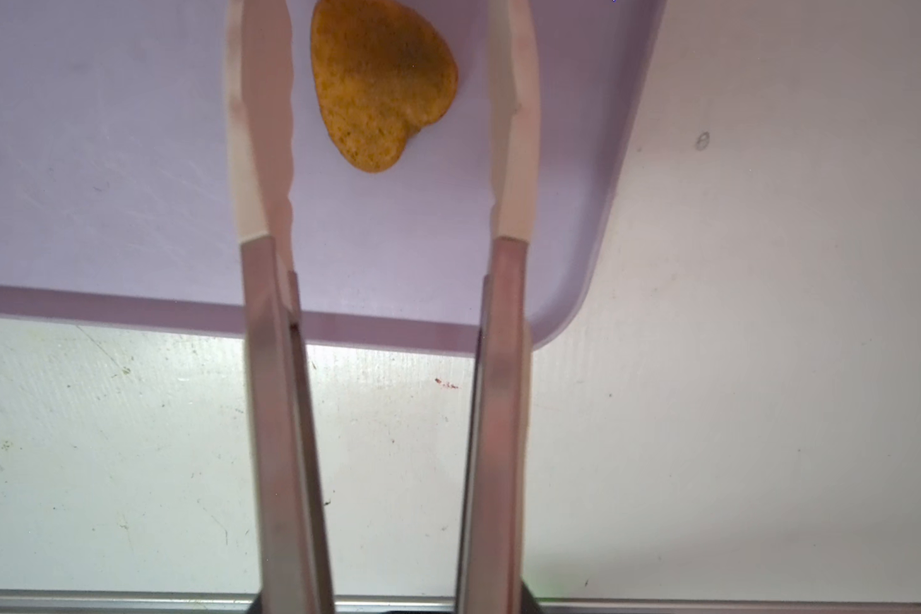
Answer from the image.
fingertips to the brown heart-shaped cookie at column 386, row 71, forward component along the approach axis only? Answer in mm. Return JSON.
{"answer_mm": 105}
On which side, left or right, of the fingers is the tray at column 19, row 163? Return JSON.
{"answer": "left"}
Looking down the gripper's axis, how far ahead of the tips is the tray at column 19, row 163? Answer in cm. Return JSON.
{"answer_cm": 12.2}
